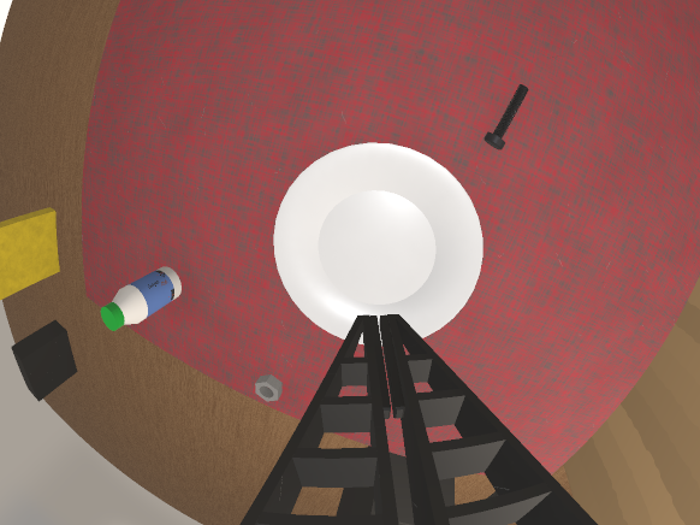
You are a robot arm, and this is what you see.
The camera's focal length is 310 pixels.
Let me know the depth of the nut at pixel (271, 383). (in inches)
Approximately 14.7 in

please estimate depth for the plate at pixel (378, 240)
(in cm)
Approximately 29.8 cm

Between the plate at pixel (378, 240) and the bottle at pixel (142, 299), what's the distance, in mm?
Approximately 272 mm

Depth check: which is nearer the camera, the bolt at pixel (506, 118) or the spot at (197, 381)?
The bolt at pixel (506, 118)

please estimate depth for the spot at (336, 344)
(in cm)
Approximately 35.1 cm

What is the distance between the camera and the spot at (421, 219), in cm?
Approximately 28.4 cm

